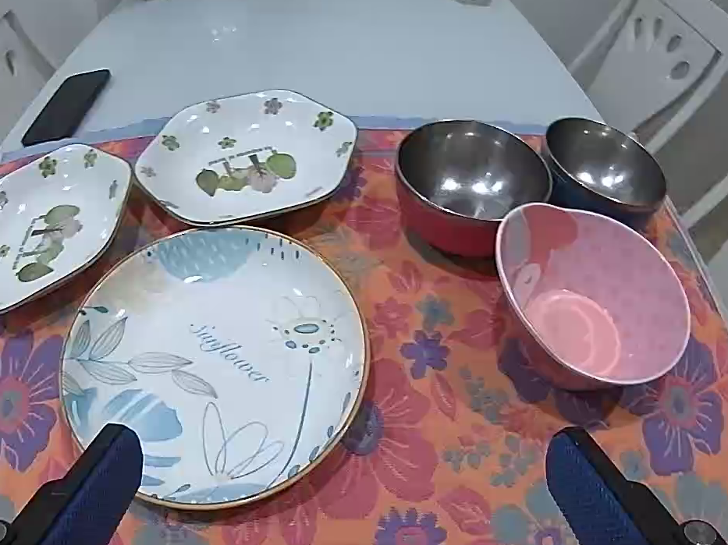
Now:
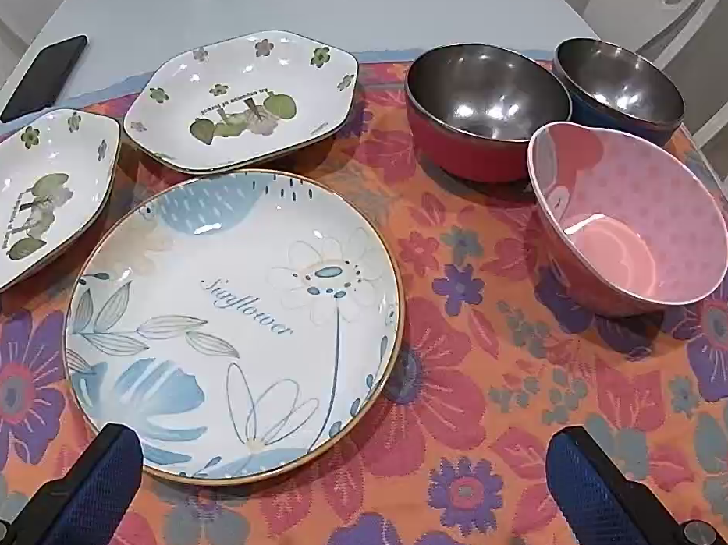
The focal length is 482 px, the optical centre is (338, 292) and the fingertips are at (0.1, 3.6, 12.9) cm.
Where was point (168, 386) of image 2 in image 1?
[151, 416]
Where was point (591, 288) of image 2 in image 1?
[548, 363]
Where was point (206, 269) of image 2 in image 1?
[196, 314]
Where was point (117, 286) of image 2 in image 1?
[114, 320]
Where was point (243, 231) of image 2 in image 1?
[232, 283]
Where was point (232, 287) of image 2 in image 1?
[218, 333]
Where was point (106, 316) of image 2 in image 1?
[101, 346]
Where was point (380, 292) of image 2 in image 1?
[348, 352]
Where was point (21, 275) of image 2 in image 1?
[27, 298]
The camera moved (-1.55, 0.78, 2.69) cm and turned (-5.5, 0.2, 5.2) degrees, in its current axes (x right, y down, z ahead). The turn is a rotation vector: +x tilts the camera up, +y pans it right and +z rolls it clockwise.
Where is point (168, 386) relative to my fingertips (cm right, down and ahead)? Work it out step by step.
Same point in image 1: (151, 416)
Lens distortion: too large to triangulate
Depth by eye ≈ 26.2 cm
Right of the camera ≈ -9.8 cm
Down from the camera ≈ 5.4 cm
Offset = (right, down, depth) − fingertips = (-9.8, 5.4, 26.2) − (0.1, 3.6, 12.9) = (-9.9, 1.8, 13.3) cm
Between the fingers? no
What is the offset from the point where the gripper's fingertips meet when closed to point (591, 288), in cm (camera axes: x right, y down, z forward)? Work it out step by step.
Same point in image 1: (548, 363)
Lens distortion: too large to triangulate
Depth by eye ≈ 24.0 cm
Right of the camera ≈ 13.9 cm
Down from the camera ≈ -0.3 cm
Offset = (right, down, depth) − fingertips = (13.9, -0.3, 24.0) − (0.1, 3.6, 12.9) = (13.8, -3.9, 11.1) cm
Between the fingers? no
